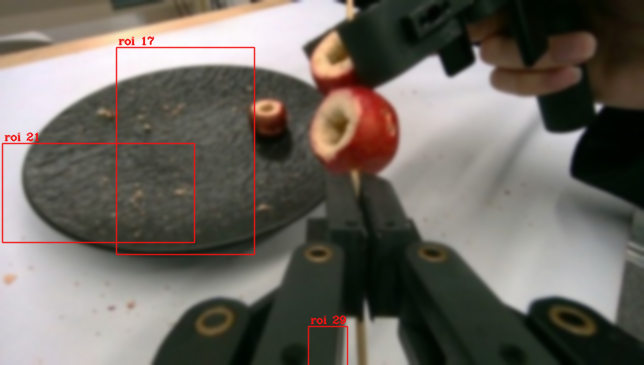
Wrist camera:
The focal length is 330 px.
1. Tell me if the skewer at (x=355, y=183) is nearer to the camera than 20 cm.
Yep
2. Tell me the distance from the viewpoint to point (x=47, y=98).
28.4 cm
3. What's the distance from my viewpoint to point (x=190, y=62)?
35.3 cm
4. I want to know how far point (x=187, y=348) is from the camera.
5.0 cm
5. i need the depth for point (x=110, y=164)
21.2 cm
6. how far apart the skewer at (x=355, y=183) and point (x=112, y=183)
17.1 cm
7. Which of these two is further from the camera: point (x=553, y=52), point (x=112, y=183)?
Point (x=112, y=183)
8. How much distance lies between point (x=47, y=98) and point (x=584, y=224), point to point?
43.2 cm
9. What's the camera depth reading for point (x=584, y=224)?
22.1 cm
